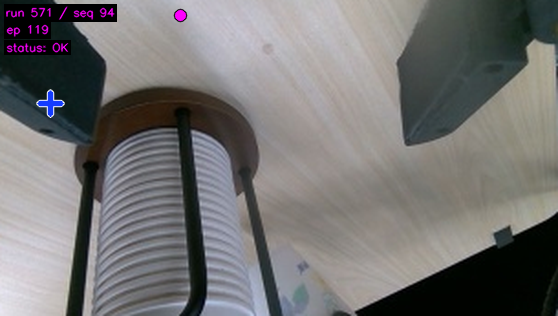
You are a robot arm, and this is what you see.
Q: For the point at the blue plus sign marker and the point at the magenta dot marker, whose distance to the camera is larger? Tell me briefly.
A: The point at the magenta dot marker lies farther out.
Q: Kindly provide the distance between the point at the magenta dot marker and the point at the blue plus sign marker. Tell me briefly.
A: It's about 4.8 inches.
